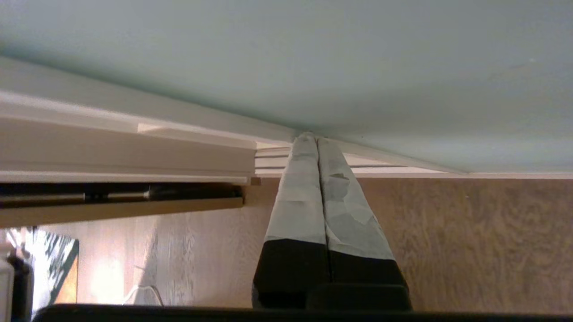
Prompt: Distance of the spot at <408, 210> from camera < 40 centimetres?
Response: No.

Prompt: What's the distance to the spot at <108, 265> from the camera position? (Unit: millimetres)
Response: 1935 millimetres.

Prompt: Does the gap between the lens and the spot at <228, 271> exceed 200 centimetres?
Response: No.

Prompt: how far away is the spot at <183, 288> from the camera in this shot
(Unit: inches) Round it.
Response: 56 inches.

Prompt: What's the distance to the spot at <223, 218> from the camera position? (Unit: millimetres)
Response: 1279 millimetres.

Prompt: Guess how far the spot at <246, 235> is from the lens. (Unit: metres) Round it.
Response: 1.19 metres.

